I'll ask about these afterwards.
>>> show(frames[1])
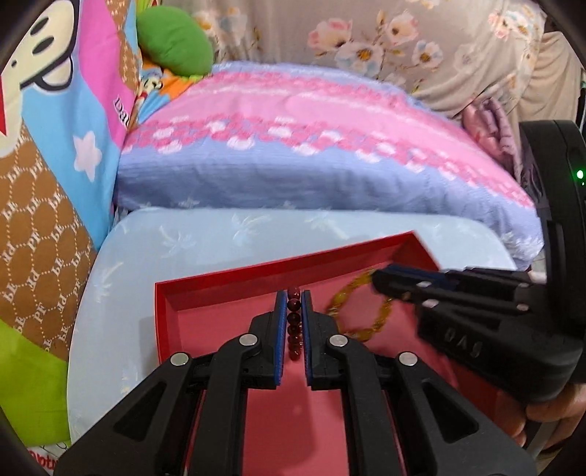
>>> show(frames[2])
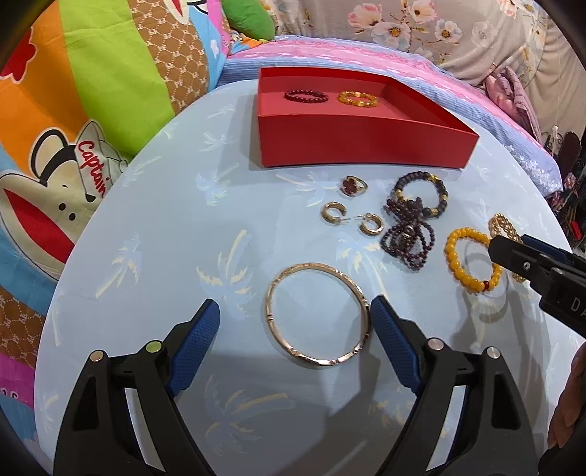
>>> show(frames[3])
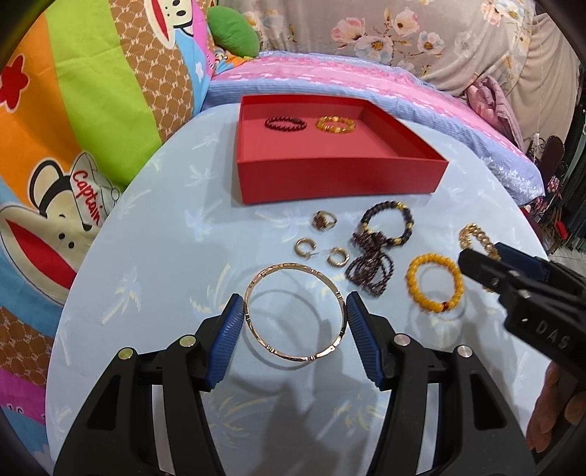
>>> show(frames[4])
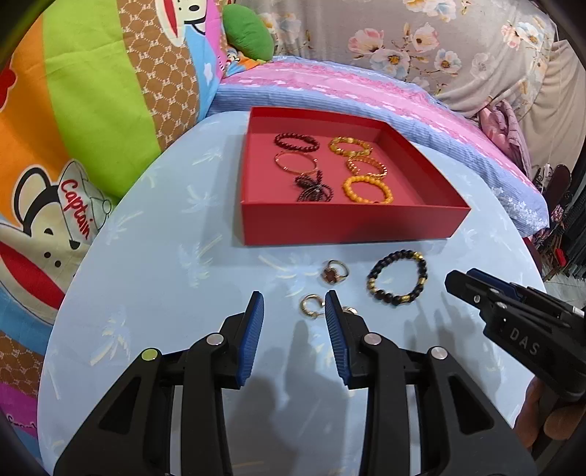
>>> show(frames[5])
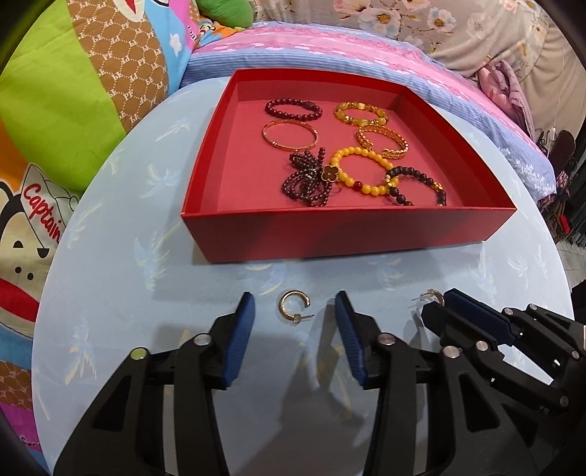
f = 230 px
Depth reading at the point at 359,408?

94 mm

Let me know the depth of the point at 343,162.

193 mm

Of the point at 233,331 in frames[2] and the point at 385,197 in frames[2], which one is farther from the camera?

The point at 385,197 in frames[2]

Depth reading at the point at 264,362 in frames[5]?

107 mm

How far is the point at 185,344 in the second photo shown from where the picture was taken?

74 mm

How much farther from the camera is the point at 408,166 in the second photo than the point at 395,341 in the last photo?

130 mm

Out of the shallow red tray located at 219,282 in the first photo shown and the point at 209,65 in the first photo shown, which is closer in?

The shallow red tray located at 219,282 in the first photo shown

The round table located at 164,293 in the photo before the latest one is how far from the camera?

153 mm

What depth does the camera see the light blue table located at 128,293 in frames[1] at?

171 mm

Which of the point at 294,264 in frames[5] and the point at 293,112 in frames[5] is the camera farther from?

The point at 293,112 in frames[5]

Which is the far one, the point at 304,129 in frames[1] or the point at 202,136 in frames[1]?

The point at 304,129 in frames[1]

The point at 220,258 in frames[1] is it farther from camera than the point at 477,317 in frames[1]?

Yes

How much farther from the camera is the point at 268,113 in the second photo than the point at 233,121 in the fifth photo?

40 mm

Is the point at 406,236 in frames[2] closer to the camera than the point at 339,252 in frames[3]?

Yes

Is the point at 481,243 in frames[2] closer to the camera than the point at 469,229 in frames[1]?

Yes

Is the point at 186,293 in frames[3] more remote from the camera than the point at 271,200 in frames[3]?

No

